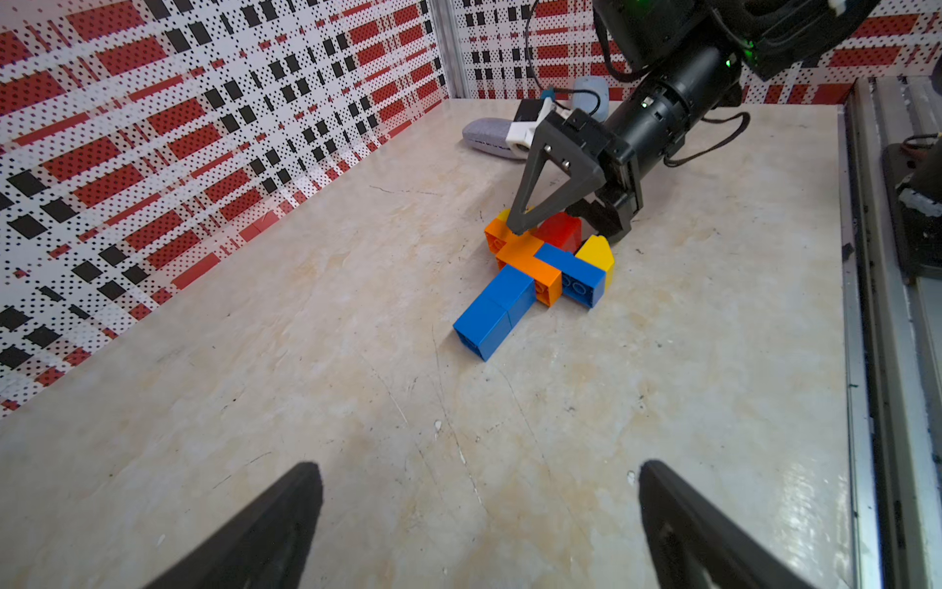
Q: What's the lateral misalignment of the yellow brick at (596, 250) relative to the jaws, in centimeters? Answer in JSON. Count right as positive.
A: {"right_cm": 11.3}
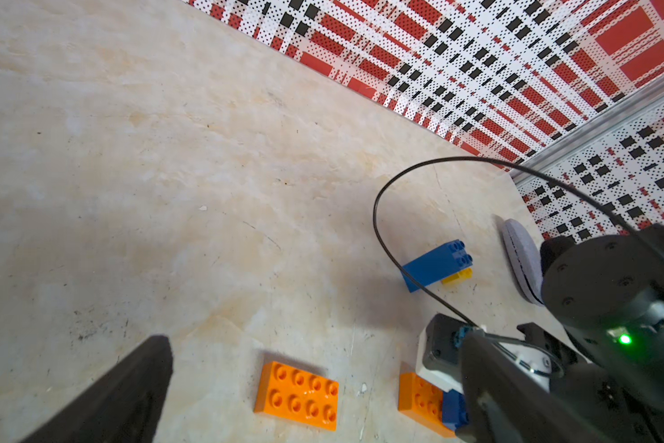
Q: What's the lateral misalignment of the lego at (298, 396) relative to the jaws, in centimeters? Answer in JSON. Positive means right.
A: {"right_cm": -1.2}
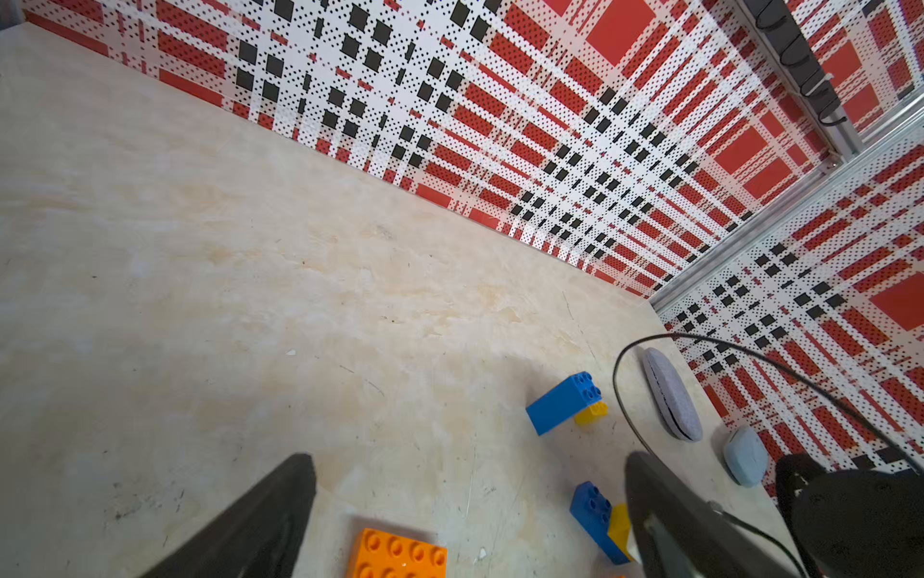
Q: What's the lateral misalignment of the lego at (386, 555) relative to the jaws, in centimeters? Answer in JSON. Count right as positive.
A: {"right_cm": -5.3}
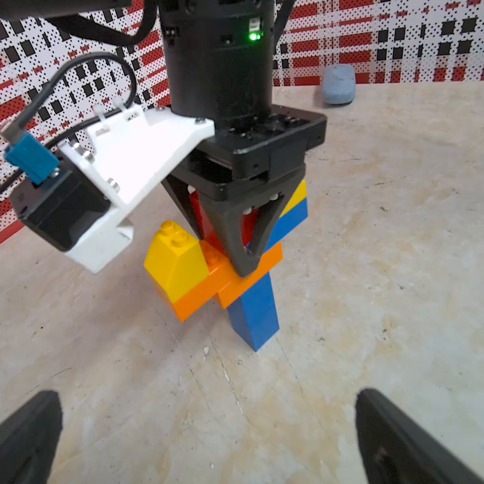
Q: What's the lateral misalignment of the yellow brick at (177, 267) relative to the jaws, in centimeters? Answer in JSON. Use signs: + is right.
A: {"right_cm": -1.6}
